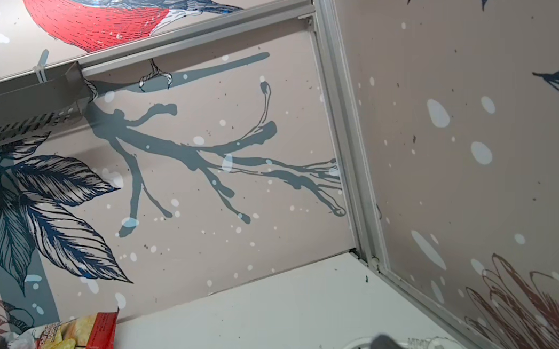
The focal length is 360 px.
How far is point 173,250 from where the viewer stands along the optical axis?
2.098 feet

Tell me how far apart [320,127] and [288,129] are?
0.058 metres

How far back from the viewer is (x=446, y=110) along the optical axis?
447 mm

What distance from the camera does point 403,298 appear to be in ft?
1.819

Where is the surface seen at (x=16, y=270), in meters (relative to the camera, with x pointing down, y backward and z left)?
(0.162, -0.554, 0.461)

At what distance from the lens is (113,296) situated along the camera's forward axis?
615 mm

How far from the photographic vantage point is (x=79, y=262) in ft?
1.930

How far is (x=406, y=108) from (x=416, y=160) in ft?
0.218

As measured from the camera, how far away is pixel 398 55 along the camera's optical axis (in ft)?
1.603

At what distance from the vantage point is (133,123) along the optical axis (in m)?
0.585

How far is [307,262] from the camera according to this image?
2.356ft

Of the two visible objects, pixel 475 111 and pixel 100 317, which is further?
pixel 100 317

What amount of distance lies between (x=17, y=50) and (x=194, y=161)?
0.352 metres

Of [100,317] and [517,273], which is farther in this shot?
[100,317]

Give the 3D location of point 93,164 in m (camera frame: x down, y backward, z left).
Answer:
(-0.015, -0.574, 0.324)

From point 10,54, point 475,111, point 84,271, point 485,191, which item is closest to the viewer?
point 475,111

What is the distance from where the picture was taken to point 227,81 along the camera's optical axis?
0.620 metres

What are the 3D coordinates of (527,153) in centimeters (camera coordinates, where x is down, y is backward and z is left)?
(-1.9, -37.7, -20.6)

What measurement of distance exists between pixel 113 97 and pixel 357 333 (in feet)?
1.599

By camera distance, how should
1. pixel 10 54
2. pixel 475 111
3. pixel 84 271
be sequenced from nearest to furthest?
pixel 475 111
pixel 10 54
pixel 84 271

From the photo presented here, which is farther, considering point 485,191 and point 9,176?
point 9,176

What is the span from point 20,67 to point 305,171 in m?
0.529
